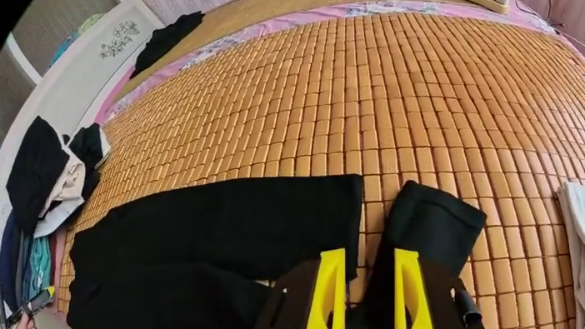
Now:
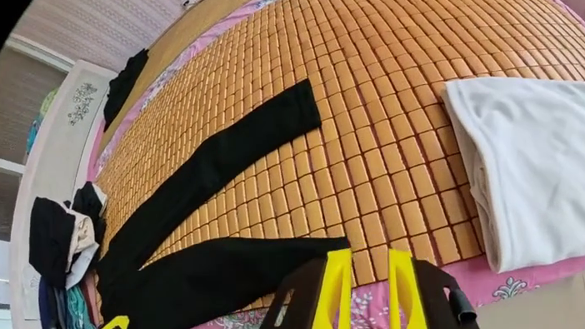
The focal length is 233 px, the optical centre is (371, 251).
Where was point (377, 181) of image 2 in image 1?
[497, 263]
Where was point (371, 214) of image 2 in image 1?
[488, 297]
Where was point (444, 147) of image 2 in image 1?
[557, 246]
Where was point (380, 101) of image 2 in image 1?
[504, 175]
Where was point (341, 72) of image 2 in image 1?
[460, 124]
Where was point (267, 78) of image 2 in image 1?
[366, 93]
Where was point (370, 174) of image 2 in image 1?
[491, 253]
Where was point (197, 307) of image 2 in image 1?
out of view
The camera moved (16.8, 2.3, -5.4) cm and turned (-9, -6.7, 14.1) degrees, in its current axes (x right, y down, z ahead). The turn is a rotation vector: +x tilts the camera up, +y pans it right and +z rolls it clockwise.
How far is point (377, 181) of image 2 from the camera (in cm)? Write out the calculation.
Match in image 1: (497, 263)
Lens distortion: too large to triangulate
Depth by eye ≈ 28.8 cm
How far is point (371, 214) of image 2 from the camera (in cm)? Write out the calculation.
Match in image 1: (488, 297)
Lens distortion: too large to triangulate
Depth by eye ≈ 28.7 cm
